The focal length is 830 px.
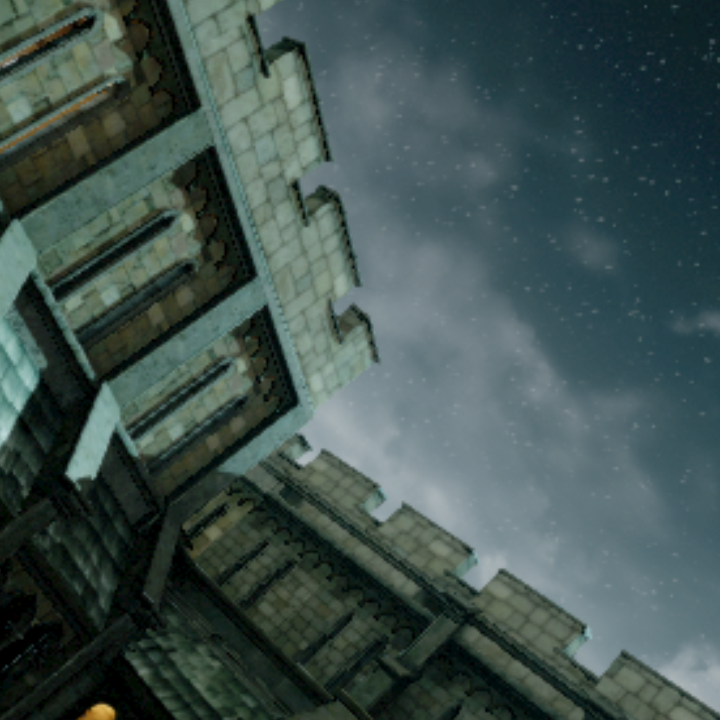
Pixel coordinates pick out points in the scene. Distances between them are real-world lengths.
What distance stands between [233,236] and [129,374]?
2975 millimetres

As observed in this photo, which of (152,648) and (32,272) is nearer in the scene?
(32,272)

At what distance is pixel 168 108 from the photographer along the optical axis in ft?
41.6

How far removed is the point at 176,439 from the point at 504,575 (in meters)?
8.25

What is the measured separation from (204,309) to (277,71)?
403 cm

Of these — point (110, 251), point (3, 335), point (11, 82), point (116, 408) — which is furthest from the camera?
point (116, 408)

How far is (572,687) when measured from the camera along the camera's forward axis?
16.6 meters

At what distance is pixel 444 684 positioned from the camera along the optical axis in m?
17.4

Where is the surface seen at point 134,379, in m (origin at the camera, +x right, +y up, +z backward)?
(-3.89, -0.36, -13.74)

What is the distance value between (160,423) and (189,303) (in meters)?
2.28

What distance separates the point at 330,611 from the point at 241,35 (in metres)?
12.5

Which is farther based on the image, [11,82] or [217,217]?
[217,217]

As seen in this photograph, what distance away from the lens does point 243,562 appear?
2078 cm

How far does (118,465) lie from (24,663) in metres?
3.77

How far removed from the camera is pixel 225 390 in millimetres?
15666

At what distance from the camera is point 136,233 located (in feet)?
42.6

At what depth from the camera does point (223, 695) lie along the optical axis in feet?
45.1

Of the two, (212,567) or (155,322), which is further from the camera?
(212,567)

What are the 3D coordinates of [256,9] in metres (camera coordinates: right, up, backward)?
(-1.67, 5.27, -12.93)

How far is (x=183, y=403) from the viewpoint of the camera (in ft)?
49.3

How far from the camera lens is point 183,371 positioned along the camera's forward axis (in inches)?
582

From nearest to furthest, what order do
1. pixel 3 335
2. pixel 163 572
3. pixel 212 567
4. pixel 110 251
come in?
pixel 3 335, pixel 110 251, pixel 163 572, pixel 212 567

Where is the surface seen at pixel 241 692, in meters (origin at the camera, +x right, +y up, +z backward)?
(-2.12, -5.80, -13.99)
